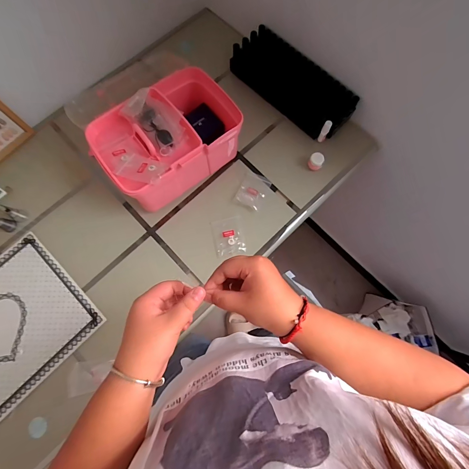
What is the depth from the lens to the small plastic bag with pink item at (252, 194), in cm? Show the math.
Opposite edges: (261, 176), (245, 206)
Physical size parallel to the image plane ≈ 8.8 cm
Size in pixels = √((261 − 245)² + (206 − 176)²) = 34 px
Focal length ≈ 280 px
Distance from the camera = focal length × physical size ÷ size in pixels = 280 × 8.8 ÷ 34 = 72.5 cm
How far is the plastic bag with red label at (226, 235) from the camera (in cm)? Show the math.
Opposite edges: (223, 219), (232, 257)
Physical size parallel to the image plane ≈ 9.5 cm
Size in pixels = √((232 − 223)² + (257 − 219)²) = 39 px
Distance from the camera = focal length × physical size ÷ size in pixels = 280 × 9.5 ÷ 39 = 68.2 cm
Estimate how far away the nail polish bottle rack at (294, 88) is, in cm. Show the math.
Opposite edges: (234, 43), (342, 126)
Physical size parallel to the image plane ≈ 36.8 cm
Size in pixels = √((342 − 234)² + (126 − 43)²) = 136 px
Distance from the camera = focal length × physical size ÷ size in pixels = 280 × 36.8 ÷ 136 = 75.8 cm
